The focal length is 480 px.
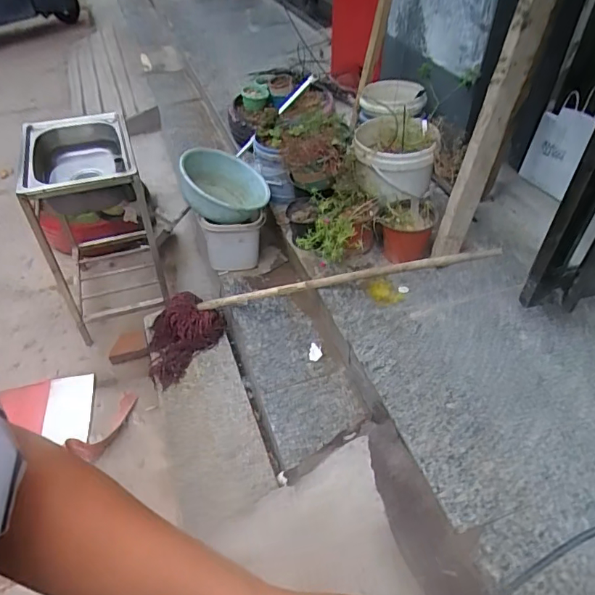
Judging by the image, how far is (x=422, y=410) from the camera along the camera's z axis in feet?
4.165

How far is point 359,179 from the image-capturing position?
1553 mm

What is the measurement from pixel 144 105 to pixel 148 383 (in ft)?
4.724

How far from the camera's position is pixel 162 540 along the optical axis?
31.7 cm

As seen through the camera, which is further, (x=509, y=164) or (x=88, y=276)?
(x=88, y=276)

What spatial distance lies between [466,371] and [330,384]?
0.425m

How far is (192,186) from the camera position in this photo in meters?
1.642

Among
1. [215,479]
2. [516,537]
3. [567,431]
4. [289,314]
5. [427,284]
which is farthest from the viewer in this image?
[289,314]

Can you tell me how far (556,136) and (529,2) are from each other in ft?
1.975

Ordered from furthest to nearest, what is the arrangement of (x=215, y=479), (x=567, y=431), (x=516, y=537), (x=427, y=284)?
(x=427, y=284)
(x=215, y=479)
(x=567, y=431)
(x=516, y=537)

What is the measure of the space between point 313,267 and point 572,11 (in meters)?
1.060

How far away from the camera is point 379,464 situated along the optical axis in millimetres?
1230

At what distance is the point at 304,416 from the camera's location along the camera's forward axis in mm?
1458

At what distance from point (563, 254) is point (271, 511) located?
1.045m

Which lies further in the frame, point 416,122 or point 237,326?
point 237,326

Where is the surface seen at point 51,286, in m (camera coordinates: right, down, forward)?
(-1.071, -0.046, 2.069)

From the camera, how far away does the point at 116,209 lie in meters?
1.646

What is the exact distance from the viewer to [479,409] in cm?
125.8

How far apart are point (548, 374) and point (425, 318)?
1.197 feet

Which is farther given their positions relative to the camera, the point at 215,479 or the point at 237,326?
the point at 237,326

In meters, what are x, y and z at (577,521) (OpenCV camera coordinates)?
(0.622, 0.496, 1.055)

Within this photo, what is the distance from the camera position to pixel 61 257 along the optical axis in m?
2.150

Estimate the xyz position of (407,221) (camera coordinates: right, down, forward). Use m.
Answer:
(0.360, -0.249, 1.561)
